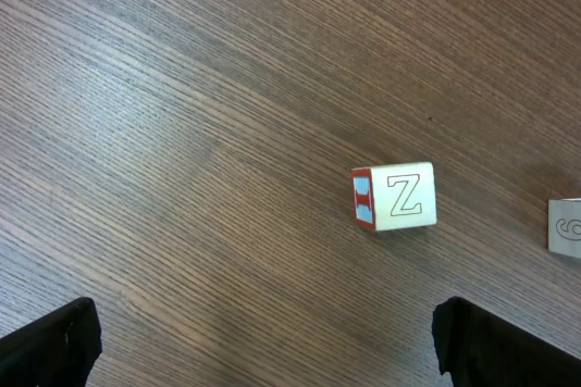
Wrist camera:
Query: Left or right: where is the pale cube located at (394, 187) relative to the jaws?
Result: right
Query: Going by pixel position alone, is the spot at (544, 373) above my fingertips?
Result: no
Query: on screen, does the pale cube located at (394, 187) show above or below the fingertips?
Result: above
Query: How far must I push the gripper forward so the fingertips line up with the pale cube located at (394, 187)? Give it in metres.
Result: 0.077 metres
